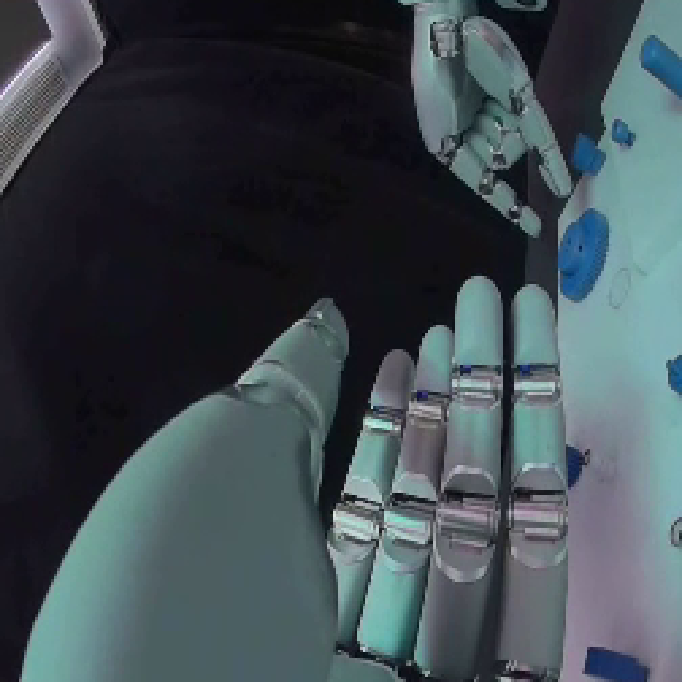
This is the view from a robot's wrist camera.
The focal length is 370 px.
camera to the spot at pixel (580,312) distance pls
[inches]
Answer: Its depth is about 10.6 inches.
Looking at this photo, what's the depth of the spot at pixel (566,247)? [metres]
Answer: Its depth is about 0.276 metres.
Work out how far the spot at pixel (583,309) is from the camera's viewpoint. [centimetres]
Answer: Depth: 26.4 centimetres.
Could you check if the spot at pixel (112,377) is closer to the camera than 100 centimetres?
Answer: Yes
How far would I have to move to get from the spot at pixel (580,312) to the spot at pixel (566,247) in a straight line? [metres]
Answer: Estimated: 0.043 metres.
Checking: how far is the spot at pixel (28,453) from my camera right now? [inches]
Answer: Roughly 21.4 inches from the viewpoint.
